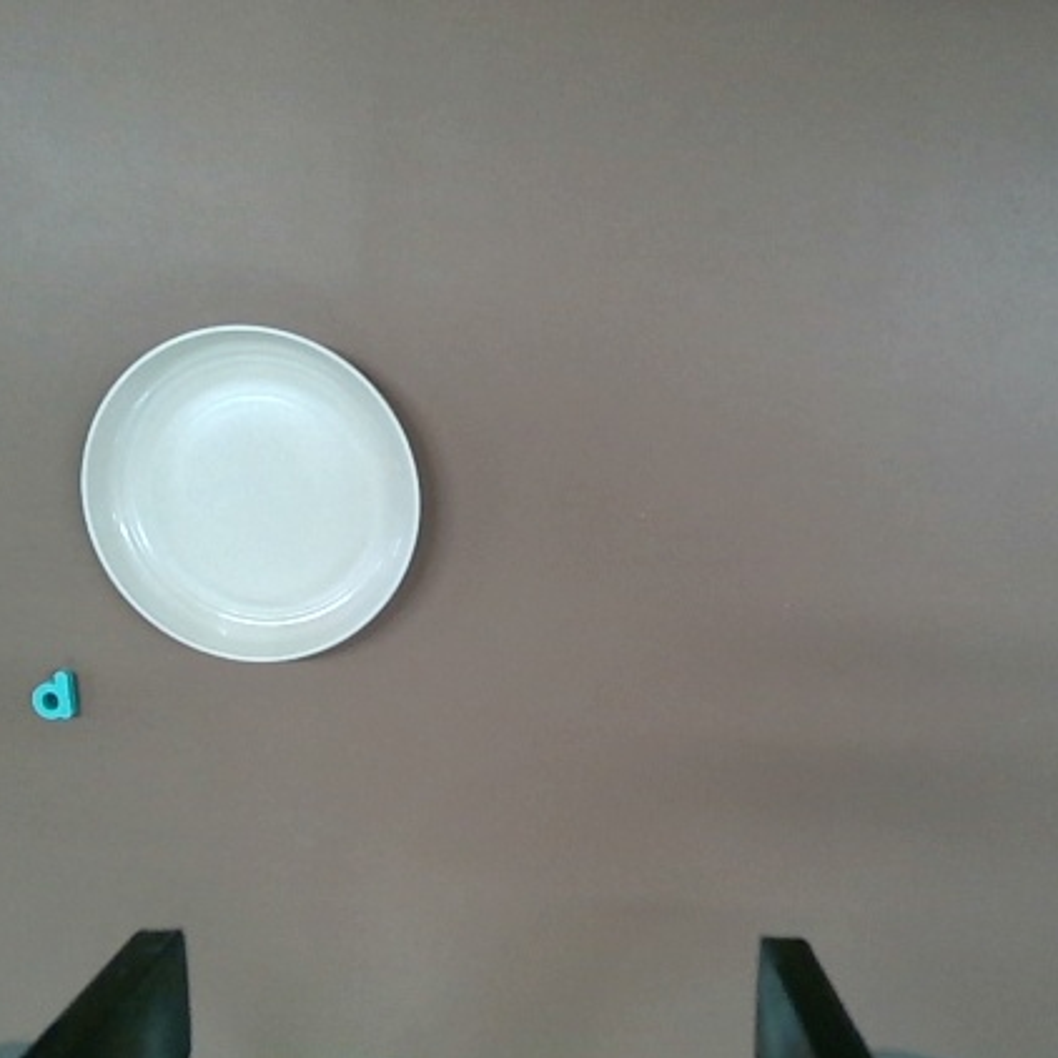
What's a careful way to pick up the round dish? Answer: Grip it gently but firmly by the rim and keep it level, since it may be breakable.
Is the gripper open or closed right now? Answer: Open, with fingers wide apart
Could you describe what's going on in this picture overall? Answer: A pale round plate with nothing on it sits on the left side of a plain brownish-grey surface, with a small turquoise letter-shaped piece below and to the left of it. Two dark gripper fingers poke in at the bottom edge, and the rest of the surface is bare.
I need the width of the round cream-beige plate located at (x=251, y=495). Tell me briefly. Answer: I'd say 20.1 cm.
